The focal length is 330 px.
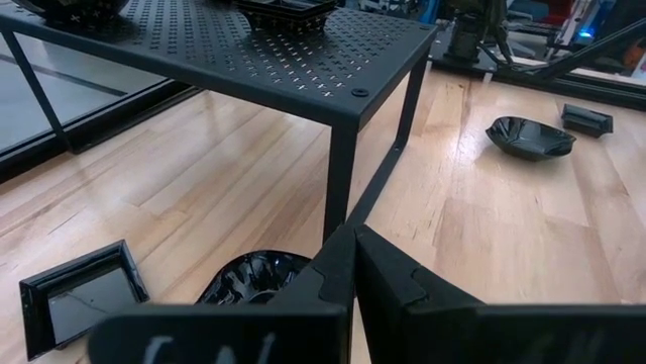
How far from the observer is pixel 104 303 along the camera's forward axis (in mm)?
218

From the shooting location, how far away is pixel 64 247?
0.26 m

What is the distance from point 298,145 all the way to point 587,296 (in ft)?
1.00

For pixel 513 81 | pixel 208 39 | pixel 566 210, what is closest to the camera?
pixel 208 39

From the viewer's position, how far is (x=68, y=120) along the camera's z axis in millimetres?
367

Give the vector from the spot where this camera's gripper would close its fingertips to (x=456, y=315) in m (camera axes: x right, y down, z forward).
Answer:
(0.005, -0.004, -0.071)

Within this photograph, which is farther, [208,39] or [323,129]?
[323,129]

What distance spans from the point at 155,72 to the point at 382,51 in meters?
0.16

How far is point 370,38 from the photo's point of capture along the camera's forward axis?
0.27 meters

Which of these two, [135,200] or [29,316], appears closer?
[29,316]

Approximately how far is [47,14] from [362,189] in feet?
0.98

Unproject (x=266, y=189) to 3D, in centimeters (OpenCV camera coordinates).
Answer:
(-5.8, 0.3, 32.7)

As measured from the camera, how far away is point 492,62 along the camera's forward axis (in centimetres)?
60.0

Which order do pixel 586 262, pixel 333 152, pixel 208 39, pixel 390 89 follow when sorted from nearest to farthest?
pixel 333 152, pixel 390 89, pixel 208 39, pixel 586 262

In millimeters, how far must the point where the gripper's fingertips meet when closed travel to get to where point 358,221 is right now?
191

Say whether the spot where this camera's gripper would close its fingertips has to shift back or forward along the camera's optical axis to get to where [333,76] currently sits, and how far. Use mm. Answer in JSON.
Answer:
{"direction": "forward", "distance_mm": 90}

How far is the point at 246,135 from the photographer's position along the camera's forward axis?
40.1 cm

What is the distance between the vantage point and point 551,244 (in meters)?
0.29

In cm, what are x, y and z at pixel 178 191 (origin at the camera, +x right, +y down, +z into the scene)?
(-14.3, 0.5, 31.6)

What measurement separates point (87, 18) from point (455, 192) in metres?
0.37

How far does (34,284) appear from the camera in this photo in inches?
8.59

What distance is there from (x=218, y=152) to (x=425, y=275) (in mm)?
339

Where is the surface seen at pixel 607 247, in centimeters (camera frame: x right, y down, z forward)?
(25.6, 5.5, 29.4)

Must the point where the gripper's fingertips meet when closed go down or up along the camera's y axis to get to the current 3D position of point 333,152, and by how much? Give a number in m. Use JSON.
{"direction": "up", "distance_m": 0.038}

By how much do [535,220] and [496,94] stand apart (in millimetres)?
310

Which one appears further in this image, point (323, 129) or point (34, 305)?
point (323, 129)

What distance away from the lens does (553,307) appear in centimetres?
3.5
